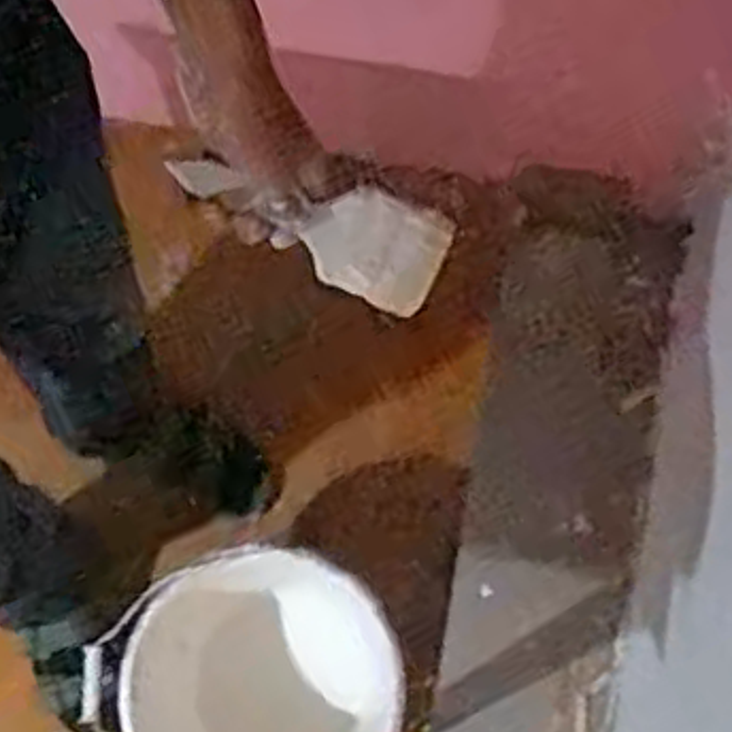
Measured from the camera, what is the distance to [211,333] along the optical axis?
143.5 centimetres

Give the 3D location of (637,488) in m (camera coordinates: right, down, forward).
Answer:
(0.486, 0.219, 2.150)

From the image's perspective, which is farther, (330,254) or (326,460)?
(326,460)

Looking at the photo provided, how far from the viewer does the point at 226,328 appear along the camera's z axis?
1439mm

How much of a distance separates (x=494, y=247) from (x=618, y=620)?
0.932 meters

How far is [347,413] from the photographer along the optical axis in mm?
1444

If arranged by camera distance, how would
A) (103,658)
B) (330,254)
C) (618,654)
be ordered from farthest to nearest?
(618,654), (103,658), (330,254)

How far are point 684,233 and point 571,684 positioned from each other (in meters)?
0.817

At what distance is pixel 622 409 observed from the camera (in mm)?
2160

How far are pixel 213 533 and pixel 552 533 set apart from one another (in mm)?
963

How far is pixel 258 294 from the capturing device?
1450 millimetres

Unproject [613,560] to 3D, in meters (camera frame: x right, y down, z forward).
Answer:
(0.446, 0.350, 2.165)

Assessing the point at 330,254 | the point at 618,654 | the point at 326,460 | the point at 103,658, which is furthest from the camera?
the point at 618,654

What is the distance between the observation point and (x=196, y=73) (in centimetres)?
61.4

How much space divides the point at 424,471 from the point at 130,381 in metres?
0.365

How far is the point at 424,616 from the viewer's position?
1.404 metres

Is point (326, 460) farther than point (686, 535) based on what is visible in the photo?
No

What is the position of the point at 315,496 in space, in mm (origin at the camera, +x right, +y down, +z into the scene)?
(-60, 156, 1429)

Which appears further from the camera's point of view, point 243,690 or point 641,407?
point 641,407

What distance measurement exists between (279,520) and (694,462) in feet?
3.055

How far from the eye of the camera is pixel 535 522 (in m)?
2.250

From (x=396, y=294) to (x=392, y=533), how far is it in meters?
0.753

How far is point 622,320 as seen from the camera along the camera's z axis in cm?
217.5
